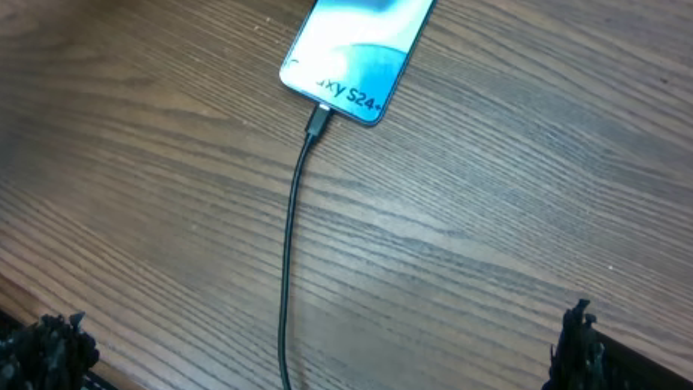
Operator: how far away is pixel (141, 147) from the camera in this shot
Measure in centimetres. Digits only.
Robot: 35.4
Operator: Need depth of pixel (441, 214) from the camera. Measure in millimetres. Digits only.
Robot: 328
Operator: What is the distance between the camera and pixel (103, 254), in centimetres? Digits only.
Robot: 34.7
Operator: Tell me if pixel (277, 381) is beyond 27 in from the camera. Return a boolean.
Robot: False
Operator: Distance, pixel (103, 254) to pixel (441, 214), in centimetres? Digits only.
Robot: 24.3
